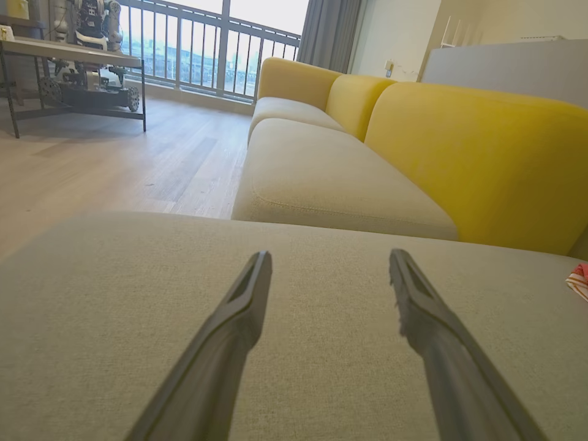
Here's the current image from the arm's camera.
- How far off is the surface at (x=58, y=30) from the yellow sofa @ (x=487, y=154)? (Unit: meters)
- Straight line: 2.94 m.
- How far off is the surface at (x=54, y=205) from whoever took this picture? (Unit: meters)
- Roughly 1.18 m from the viewpoint.
- How do the surface at (x=345, y=400) and the yellow sofa @ (x=487, y=154) compare, which is closer to the camera?
- The surface at (x=345, y=400) is closer.
- Compare the surface at (x=229, y=120) with the surface at (x=56, y=119): which one is closer to the camera?
- The closer one is the surface at (x=56, y=119).
- How far is the surface at (x=25, y=128) from me, looking through this camera? (Unit: meters)
- Looks like 1.85 m.
- Give me the depth of the surface at (x=58, y=30). (Unit: meters)
- I'd say 2.30 m.
- Checking: how far is the surface at (x=558, y=355) from my camera right now? (Unit: meters)
- Its depth is about 0.29 m.
